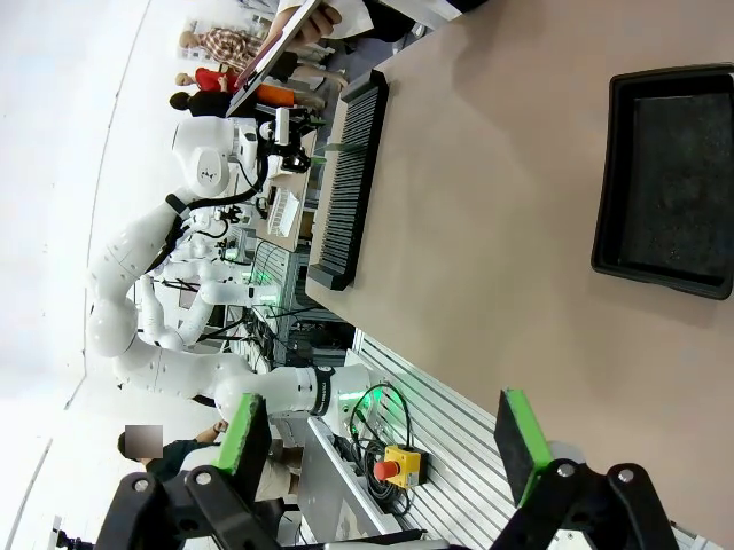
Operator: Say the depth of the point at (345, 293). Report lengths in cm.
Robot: approx. 90.5 cm
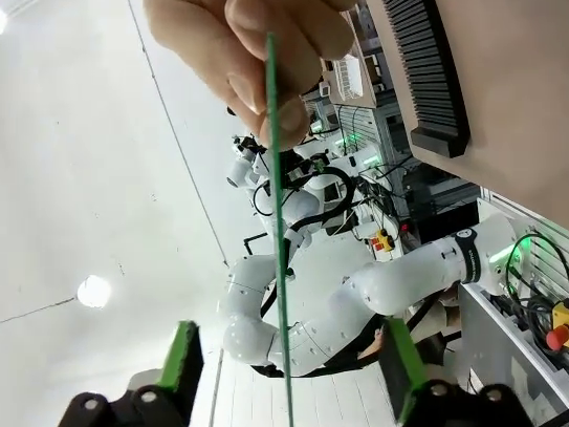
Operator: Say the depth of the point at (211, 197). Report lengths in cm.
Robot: approx. 528.5 cm
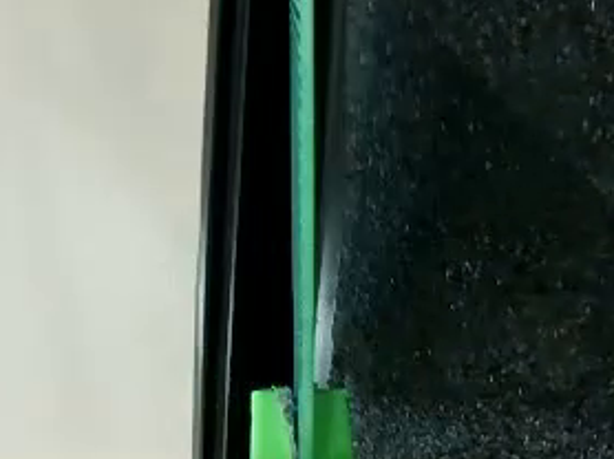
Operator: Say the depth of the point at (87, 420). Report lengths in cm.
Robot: approx. 29.8 cm
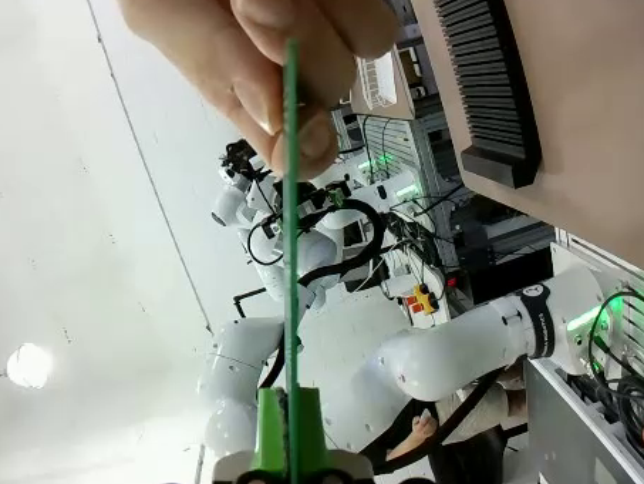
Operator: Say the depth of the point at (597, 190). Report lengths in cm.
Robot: approx. 51.0 cm
